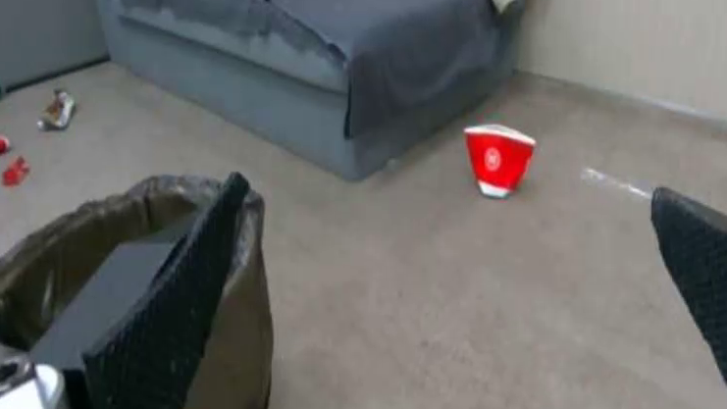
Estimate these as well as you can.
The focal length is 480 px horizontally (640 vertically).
[request] Please work out how wide the red-and-white paper bowl near [499, 150] is. Tell me briefly.
[reply] About 129mm, judging by the image.
